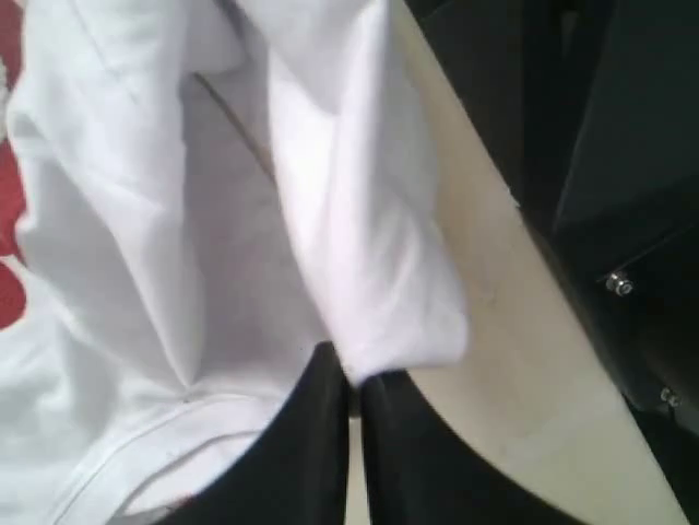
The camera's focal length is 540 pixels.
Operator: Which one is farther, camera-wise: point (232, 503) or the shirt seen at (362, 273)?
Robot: shirt seen at (362, 273)
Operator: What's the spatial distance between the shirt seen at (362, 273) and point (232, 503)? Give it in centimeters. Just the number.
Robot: 5.3
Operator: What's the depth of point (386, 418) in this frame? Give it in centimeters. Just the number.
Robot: 8.4
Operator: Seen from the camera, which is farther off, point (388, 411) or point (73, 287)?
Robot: point (73, 287)
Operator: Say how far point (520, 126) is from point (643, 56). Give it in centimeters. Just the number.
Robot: 5.0
